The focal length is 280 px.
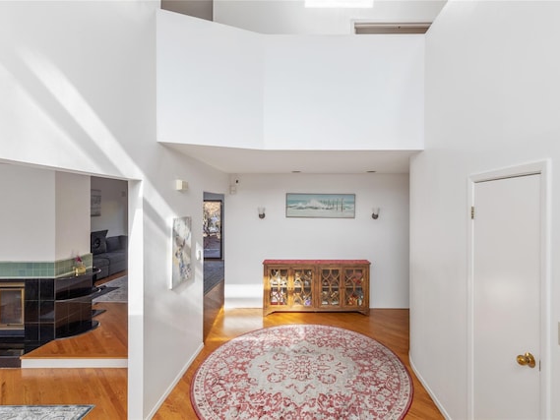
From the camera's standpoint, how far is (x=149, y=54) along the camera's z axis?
2.43 metres

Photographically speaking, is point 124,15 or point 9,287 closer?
point 124,15

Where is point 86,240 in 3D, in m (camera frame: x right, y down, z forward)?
(-2.72, 0.43, 4.04)

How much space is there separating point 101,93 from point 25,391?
2.93 meters

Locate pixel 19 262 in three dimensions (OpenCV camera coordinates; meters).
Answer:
(-3.18, 0.64, 3.55)

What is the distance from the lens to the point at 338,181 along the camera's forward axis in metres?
4.91

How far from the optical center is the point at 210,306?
5.01 metres

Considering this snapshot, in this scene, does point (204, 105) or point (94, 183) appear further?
point (94, 183)

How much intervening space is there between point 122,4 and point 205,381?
3351 millimetres

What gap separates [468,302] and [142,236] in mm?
2509

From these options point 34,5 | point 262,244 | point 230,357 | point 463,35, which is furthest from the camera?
point 262,244

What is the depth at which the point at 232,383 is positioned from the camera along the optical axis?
9.18 ft

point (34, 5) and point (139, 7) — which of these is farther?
point (139, 7)

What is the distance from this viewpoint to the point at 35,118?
4.67ft

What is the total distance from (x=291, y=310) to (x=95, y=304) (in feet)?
11.0

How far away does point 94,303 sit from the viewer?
498 cm

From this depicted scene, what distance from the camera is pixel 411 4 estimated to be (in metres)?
3.86

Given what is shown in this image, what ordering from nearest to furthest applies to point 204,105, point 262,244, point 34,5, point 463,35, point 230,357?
point 34,5 → point 463,35 → point 204,105 → point 230,357 → point 262,244

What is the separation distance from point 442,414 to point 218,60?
3693 millimetres

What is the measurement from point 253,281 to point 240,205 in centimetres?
138

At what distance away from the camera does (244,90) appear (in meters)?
2.76

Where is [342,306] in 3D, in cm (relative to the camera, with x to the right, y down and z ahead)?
(104, 159, 456)

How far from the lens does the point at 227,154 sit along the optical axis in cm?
318
